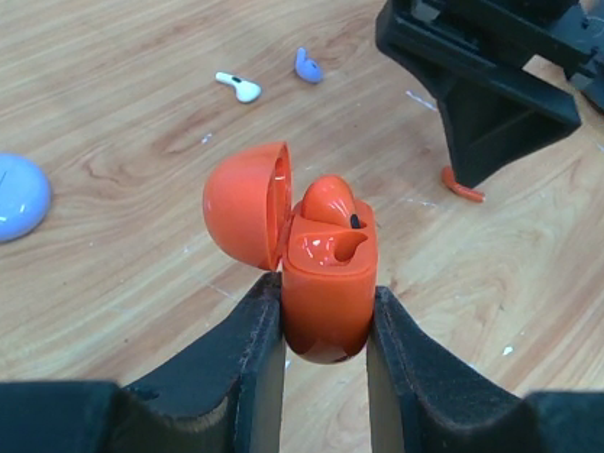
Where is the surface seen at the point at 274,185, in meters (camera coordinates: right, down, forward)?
(-0.006, -0.009, 0.122)

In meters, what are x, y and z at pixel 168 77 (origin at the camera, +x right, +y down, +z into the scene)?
(-0.088, -0.099, 0.378)

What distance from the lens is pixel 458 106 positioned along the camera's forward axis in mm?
256

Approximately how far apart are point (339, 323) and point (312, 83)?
0.304 meters

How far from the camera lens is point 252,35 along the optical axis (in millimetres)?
412

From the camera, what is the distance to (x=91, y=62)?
0.374 metres

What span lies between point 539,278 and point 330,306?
0.264 meters

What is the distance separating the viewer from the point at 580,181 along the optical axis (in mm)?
386

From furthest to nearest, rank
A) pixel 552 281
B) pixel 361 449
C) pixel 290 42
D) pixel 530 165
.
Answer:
pixel 290 42 → pixel 530 165 → pixel 552 281 → pixel 361 449

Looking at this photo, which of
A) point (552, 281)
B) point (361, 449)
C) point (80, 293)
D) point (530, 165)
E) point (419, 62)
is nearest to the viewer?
point (419, 62)

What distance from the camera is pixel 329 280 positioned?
0.111 meters

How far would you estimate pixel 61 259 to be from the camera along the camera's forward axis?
0.984ft

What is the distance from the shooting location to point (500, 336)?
314 millimetres

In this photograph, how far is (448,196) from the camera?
1.185ft

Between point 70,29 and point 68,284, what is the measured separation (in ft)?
0.628

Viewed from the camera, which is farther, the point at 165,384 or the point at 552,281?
the point at 552,281

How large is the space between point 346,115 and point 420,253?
11.2 centimetres

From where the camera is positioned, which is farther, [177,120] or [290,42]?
[290,42]

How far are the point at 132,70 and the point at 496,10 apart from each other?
248 millimetres

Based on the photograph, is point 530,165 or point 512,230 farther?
point 530,165

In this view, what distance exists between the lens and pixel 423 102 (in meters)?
0.403

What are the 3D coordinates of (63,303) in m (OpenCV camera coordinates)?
(-0.119, 0.038, 0.288)

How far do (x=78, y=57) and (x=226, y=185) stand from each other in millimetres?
307
